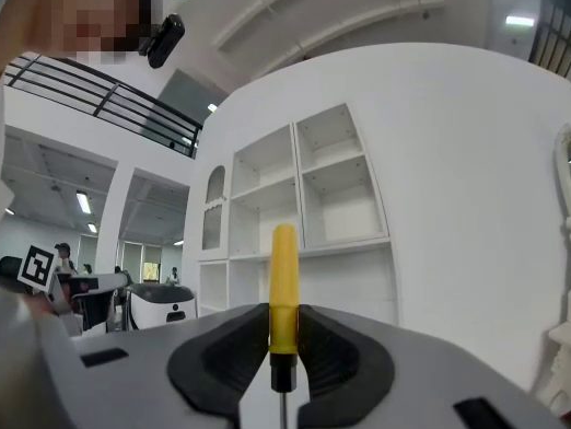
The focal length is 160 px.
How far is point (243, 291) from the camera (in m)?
0.802
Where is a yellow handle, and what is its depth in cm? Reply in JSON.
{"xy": [284, 254], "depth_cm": 12.3}
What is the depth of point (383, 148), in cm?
69.8
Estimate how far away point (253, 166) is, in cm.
107.0
